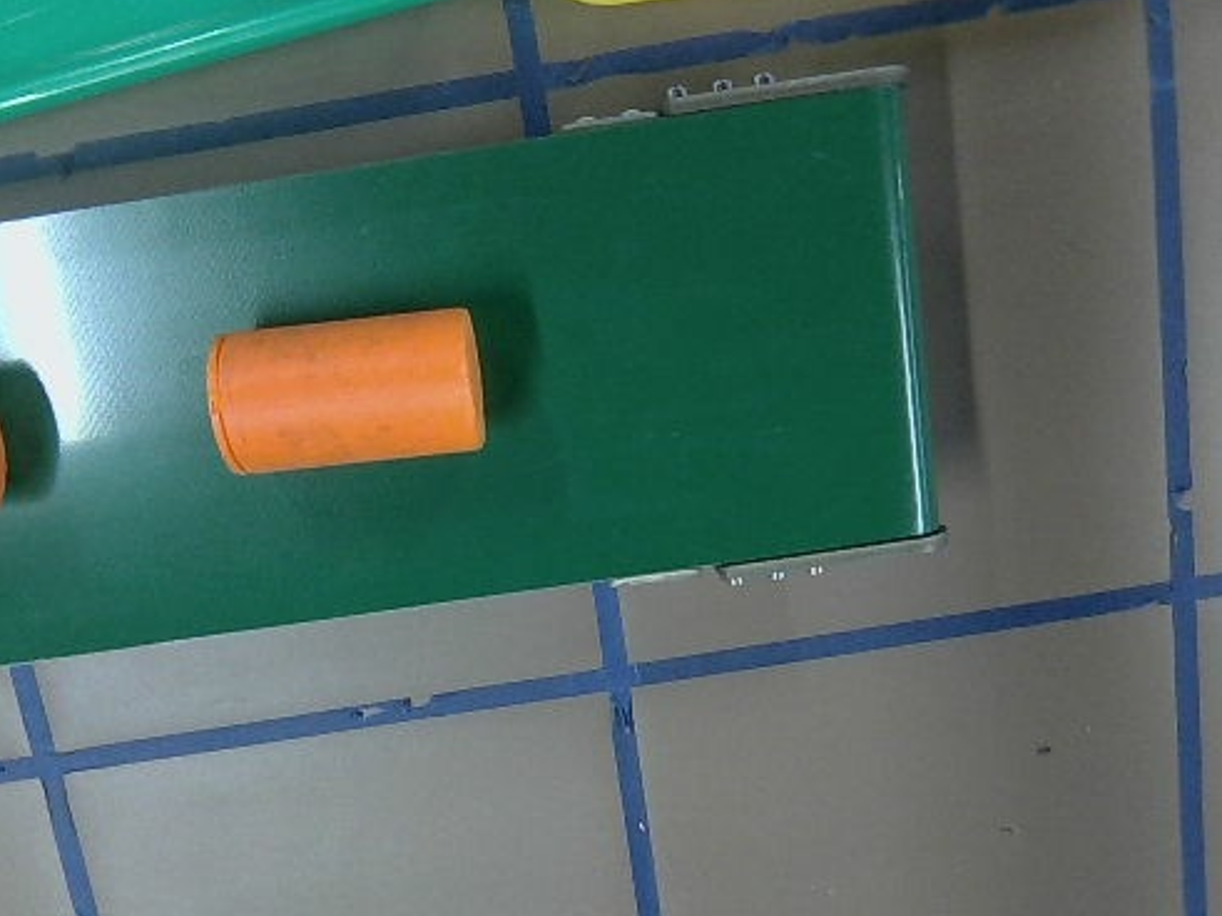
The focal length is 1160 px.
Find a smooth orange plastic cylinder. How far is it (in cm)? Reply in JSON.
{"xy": [372, 389], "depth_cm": 35.7}
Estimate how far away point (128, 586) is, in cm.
40.1
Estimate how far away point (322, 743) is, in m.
0.490
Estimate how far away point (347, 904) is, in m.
0.507
